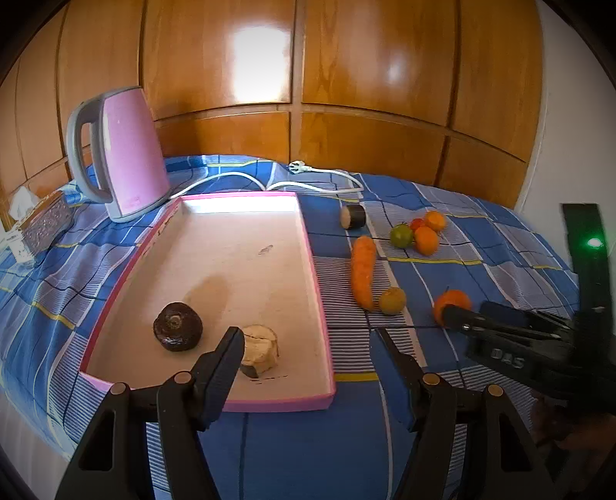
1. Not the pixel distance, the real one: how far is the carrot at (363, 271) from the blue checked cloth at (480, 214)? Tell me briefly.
Somewhere around 40.6 cm.
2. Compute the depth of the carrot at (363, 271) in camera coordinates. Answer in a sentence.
The camera is 23.1 cm from the carrot at (363, 271).
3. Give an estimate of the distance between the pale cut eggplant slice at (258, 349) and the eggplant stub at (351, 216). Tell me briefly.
Roughly 22.7 cm.
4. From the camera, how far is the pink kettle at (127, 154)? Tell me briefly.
Close to 27.2 cm.
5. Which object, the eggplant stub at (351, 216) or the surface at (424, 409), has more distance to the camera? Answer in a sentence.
It's the eggplant stub at (351, 216).
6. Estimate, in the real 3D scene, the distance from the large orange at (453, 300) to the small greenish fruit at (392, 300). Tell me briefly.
Just about 5.9 cm.
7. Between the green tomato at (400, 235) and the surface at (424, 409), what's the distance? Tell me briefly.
Approximately 26.2 cm.
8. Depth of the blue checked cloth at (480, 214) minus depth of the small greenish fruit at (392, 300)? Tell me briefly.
Roughly 21.4 cm farther from the camera.
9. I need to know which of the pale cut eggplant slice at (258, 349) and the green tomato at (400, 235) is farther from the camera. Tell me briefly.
The green tomato, I'd say.
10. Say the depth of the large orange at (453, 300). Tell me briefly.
Around 18.6 cm.
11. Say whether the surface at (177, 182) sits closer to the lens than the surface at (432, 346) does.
No
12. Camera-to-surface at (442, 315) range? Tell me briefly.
Close to 17.6 cm.
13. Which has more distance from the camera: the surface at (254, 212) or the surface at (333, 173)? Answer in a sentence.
The surface at (333, 173) is the farther one.
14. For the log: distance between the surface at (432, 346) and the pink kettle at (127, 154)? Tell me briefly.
Somewhere around 48.7 cm.
